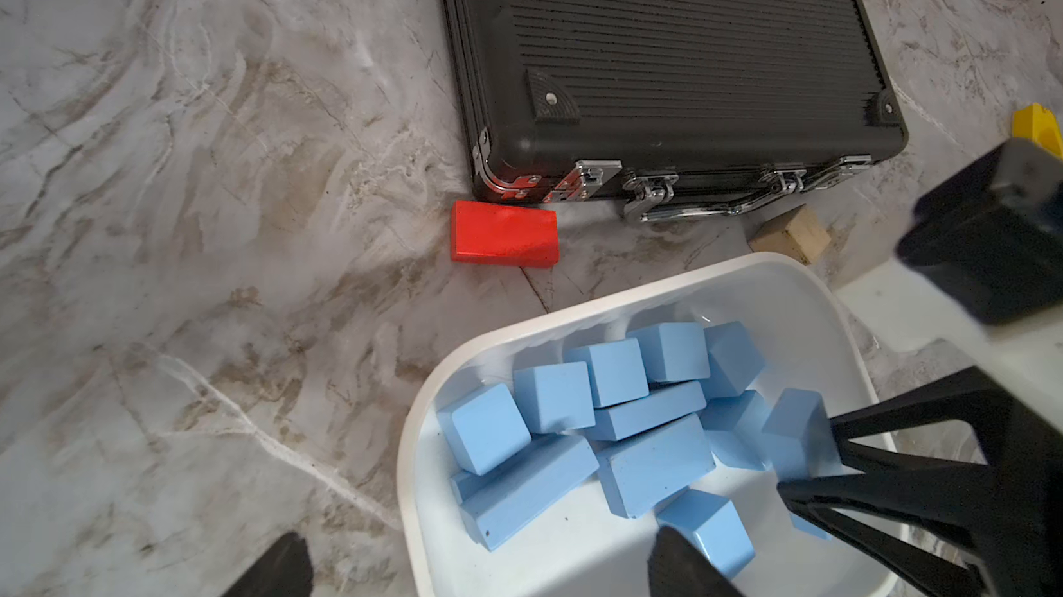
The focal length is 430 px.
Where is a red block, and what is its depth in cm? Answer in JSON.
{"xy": [507, 235], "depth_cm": 23.7}
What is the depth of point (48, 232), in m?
0.188
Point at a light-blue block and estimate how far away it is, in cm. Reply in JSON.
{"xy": [481, 420], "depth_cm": 19.6}
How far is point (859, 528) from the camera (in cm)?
17.4
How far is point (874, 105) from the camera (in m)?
0.280
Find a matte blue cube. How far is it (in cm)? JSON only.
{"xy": [549, 388], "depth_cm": 20.9}
